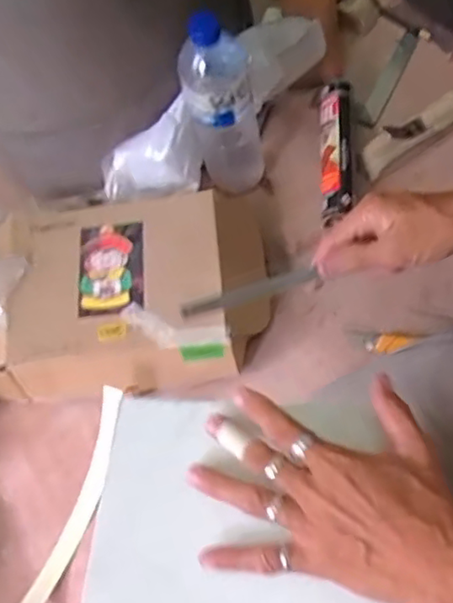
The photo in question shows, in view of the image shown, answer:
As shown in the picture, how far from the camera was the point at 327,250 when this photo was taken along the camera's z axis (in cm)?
50.9

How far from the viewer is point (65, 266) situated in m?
0.812

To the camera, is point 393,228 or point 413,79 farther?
point 413,79

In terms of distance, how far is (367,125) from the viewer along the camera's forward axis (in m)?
0.925

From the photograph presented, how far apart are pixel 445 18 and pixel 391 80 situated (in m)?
0.136

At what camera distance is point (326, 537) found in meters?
0.352

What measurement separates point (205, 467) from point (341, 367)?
42.4 cm

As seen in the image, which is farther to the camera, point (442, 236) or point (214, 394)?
point (214, 394)

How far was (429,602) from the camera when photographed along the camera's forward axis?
31.5cm

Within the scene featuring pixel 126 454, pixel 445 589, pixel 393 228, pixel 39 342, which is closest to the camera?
pixel 445 589

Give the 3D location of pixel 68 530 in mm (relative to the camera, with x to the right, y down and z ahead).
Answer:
(-181, 269, 741)

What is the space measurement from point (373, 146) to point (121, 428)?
61.7cm

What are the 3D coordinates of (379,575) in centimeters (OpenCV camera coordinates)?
(8.6, 15.5, 33.3)

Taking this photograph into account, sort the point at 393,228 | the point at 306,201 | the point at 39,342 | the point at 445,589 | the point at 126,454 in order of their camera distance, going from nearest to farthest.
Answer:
1. the point at 445,589
2. the point at 126,454
3. the point at 393,228
4. the point at 39,342
5. the point at 306,201

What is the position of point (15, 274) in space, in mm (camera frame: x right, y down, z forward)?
(-251, -30, 806)

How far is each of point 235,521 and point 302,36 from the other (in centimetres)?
69.8

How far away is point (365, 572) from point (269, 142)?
2.477 feet

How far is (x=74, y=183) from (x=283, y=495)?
635 mm

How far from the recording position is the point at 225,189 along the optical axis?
0.923m

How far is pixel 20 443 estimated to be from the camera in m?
0.806

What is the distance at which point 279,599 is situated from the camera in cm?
37.1

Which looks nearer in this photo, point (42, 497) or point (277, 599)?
point (277, 599)

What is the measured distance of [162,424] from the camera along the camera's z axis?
0.429 metres
